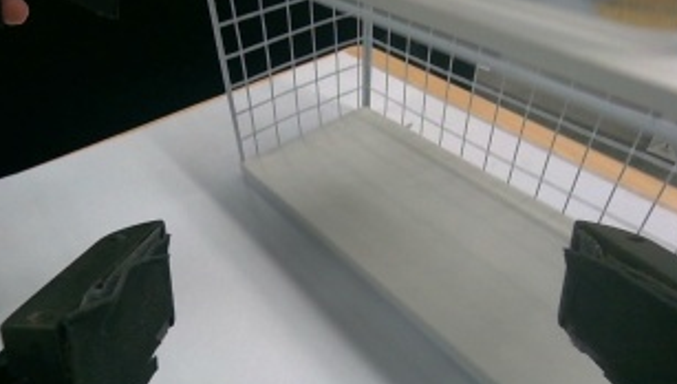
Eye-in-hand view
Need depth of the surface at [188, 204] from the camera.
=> Around 42.4 centimetres.
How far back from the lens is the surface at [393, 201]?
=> Around 39.1 centimetres.
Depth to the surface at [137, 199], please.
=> Around 43.1 centimetres.
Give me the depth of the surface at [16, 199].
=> Around 43.8 centimetres.
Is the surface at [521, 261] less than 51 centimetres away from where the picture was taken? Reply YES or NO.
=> YES.
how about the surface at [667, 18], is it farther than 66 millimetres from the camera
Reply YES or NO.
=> YES.
